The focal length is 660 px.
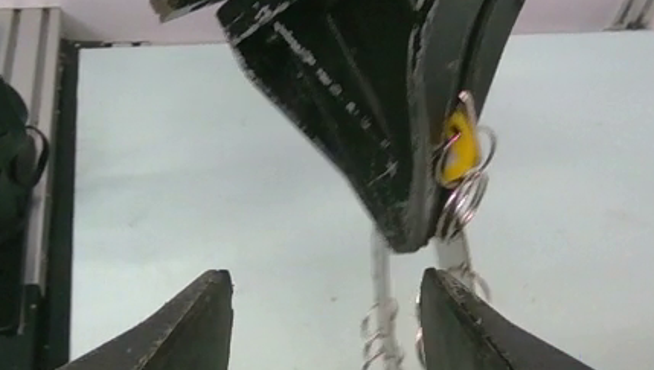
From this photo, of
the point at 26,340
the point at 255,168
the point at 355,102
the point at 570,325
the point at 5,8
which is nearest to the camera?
the point at 355,102

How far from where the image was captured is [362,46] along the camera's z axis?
16.0cm

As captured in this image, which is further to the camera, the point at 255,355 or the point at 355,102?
the point at 255,355

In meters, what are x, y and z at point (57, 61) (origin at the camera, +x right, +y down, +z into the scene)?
(-0.273, -0.124, 0.665)

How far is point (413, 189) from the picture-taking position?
0.572 feet

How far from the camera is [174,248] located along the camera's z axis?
527 mm

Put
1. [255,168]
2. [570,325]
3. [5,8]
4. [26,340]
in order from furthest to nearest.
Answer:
[5,8], [255,168], [570,325], [26,340]

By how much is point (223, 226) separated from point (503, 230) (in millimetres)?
245

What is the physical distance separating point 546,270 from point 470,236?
69mm

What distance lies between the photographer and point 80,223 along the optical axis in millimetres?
535

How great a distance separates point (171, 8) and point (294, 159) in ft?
1.484

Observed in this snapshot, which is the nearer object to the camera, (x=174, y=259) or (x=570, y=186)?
(x=174, y=259)

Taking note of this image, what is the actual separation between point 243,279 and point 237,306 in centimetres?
2.5

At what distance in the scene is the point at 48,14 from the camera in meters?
0.719

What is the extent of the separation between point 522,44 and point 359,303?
1.407 feet

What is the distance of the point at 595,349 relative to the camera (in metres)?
0.504

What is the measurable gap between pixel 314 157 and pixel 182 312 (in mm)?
506

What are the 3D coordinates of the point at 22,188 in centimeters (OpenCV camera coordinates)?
(-23.4, 0.3, 50.2)

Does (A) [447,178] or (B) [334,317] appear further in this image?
(B) [334,317]

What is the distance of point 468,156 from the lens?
0.169m

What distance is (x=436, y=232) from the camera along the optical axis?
0.191 metres

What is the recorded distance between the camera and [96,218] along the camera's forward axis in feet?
1.770

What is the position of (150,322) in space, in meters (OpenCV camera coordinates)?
(-0.029, 0.022, 0.106)
